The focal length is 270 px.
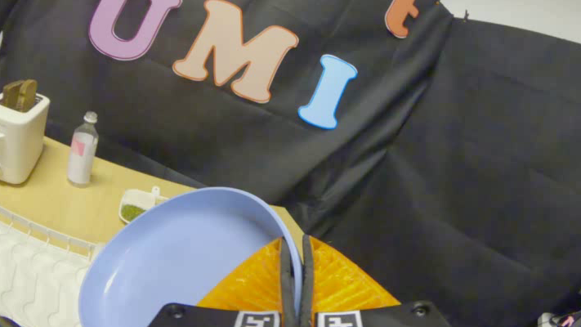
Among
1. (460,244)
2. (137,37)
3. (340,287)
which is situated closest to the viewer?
(340,287)

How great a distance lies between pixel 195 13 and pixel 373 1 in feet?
2.33

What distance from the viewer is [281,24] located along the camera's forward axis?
2.586ft

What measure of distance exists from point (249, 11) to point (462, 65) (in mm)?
933

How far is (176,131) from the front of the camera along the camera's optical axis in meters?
0.81

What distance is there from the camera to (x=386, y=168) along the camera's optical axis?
1119 mm

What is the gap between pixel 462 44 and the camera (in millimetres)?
948

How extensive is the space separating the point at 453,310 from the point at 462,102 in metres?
0.93

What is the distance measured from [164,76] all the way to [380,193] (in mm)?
977

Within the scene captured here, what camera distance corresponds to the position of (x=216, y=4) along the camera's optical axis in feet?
2.25

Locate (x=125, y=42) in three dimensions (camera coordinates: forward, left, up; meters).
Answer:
(0.638, 0.526, 0.411)

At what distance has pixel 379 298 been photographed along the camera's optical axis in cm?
8.1

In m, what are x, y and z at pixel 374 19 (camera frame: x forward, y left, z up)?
(0.897, -0.343, 0.663)

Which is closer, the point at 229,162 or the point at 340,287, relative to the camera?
the point at 340,287

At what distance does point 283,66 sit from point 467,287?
109.1 cm

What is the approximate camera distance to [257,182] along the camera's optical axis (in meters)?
0.97

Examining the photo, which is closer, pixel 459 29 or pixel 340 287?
pixel 340 287

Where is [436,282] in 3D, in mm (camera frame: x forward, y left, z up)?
(765, -510, -509)

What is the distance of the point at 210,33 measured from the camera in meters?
0.72

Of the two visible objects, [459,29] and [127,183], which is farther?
[459,29]

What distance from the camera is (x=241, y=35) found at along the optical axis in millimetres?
760

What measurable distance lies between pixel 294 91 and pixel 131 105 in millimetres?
563

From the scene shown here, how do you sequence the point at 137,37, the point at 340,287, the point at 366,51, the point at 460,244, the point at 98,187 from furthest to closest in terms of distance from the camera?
the point at 366,51 > the point at 460,244 > the point at 137,37 > the point at 98,187 > the point at 340,287
